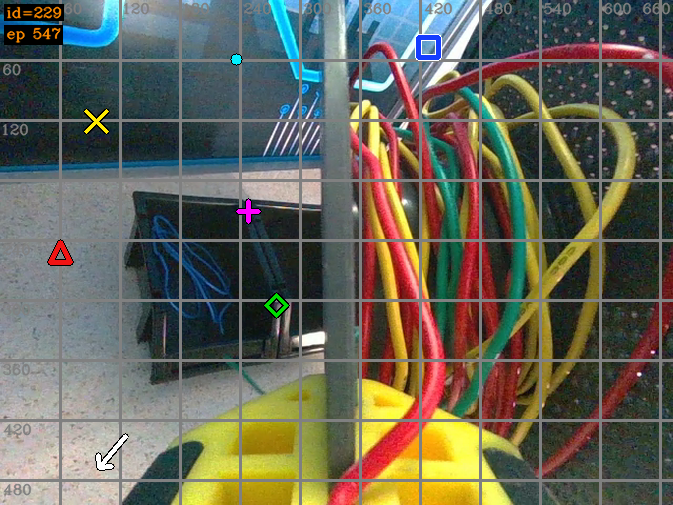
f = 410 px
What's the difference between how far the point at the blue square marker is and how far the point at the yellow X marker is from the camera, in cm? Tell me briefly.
24.6 centimeters farther.
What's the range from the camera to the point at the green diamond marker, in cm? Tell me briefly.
40.3 centimeters, roughly.
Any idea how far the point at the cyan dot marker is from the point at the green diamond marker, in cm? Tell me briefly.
It comes to 32.9 centimeters.
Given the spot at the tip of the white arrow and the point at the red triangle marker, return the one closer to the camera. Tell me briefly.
Closer: the spot at the tip of the white arrow
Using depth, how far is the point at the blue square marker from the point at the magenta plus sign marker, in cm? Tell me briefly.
I'd say 48.7 centimeters.
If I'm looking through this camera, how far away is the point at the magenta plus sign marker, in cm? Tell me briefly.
Maybe 46.3 centimeters.
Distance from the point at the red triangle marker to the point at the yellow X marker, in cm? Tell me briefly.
The distance is about 16.8 centimeters.
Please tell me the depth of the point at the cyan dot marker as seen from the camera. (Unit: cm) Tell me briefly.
Depth: 52.1 centimeters.
